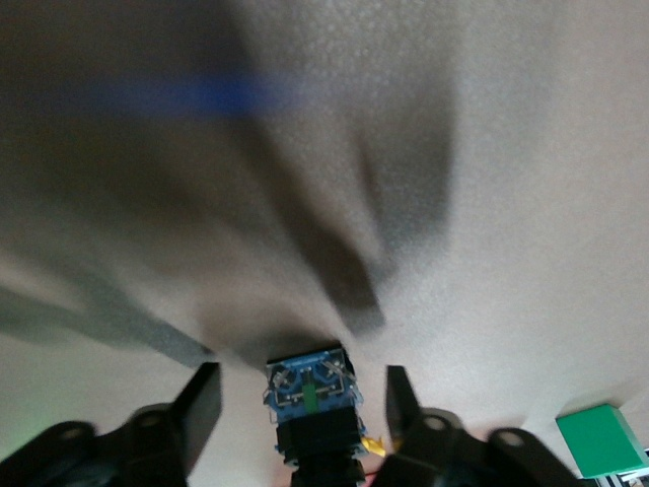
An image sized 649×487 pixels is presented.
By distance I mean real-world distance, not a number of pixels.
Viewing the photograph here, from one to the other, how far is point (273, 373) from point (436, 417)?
7.2 cm

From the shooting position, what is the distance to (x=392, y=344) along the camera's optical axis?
0.559 feet

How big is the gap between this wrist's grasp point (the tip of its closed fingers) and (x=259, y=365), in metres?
0.023

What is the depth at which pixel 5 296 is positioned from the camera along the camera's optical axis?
103 millimetres

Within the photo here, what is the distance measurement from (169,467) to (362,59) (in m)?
0.092

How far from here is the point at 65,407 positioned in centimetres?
16.8

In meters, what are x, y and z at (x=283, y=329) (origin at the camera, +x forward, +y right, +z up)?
(0.143, -0.016, -0.029)

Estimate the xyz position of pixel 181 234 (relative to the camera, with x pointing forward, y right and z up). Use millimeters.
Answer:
(96, -36, 3)

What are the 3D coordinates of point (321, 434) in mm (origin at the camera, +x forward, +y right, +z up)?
(146, -2, -70)

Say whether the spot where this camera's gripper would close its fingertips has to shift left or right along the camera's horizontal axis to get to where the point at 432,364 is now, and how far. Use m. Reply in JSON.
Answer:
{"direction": "right", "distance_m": 0.064}

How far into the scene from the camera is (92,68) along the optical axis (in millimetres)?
62

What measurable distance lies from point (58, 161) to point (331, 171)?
2.12 inches

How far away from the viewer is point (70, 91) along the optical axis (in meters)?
0.064

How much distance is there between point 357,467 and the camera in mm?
146

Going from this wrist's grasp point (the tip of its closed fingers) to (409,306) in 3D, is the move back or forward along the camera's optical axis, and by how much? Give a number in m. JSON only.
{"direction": "back", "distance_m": 0.019}

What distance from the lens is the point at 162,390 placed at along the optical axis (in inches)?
6.71

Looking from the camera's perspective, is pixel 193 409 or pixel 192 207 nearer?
pixel 192 207

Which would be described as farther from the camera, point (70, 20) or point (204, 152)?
point (204, 152)

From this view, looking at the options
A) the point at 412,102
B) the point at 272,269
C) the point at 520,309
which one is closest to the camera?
the point at 412,102

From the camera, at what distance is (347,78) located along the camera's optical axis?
2.76 inches

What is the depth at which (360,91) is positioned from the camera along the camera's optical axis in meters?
0.073

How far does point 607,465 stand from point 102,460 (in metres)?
0.408

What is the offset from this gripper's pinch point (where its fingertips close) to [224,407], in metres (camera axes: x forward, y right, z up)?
(0.035, -0.042, -0.019)

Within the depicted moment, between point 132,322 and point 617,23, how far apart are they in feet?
0.461

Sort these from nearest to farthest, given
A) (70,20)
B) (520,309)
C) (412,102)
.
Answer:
(70,20)
(412,102)
(520,309)

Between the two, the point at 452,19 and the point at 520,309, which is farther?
the point at 520,309

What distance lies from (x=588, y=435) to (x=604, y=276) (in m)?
0.294
